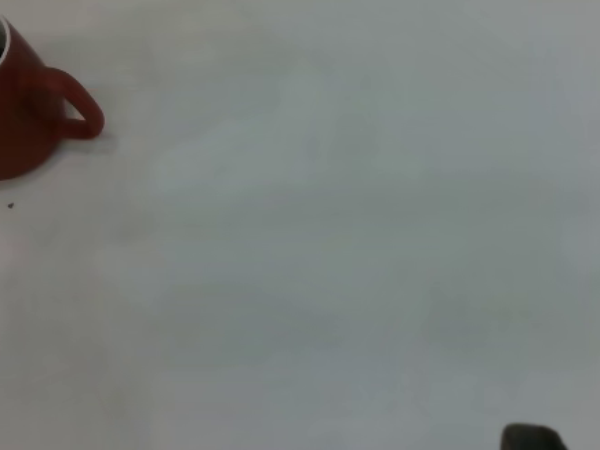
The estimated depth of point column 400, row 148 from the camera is 22.7in.
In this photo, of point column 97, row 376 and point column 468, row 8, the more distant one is point column 468, row 8.
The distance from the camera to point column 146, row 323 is 20.8in.
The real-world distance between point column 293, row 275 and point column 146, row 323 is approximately 3.8in.
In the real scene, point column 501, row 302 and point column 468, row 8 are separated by 9.6in, point to point.
